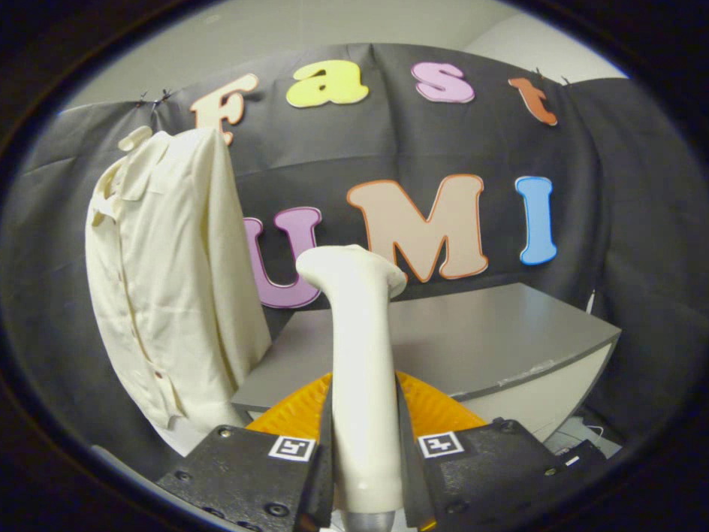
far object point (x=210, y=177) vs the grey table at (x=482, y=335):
grey table at (x=482, y=335)
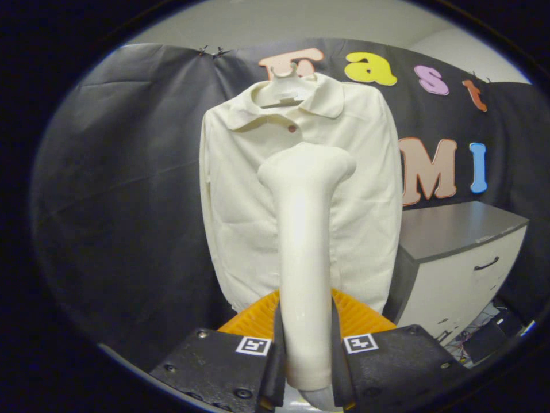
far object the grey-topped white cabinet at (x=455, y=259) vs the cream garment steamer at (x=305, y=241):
grey-topped white cabinet
